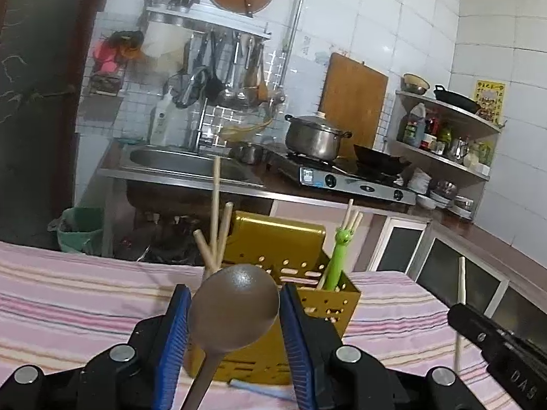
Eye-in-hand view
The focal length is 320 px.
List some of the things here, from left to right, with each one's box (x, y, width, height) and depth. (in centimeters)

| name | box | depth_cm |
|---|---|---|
| green trash bin | [54, 207, 49, 49] | 139.4 |
| metal sink | [121, 146, 141, 41] | 122.2 |
| yellow metal basket | [185, 212, 175, 173] | 35.5 |
| wooden chopstick | [193, 229, 26, 45] | 26.0 |
| gas stove | [268, 152, 148, 53] | 130.8 |
| silver cooking pot | [285, 112, 67, 50] | 130.4 |
| wooden cutting board | [319, 53, 69, 106] | 168.0 |
| green utensil | [324, 228, 29, 63] | 33.5 |
| black frying pan | [353, 144, 57, 33] | 144.9 |
| black frying pan | [434, 85, 46, 29] | 150.1 |

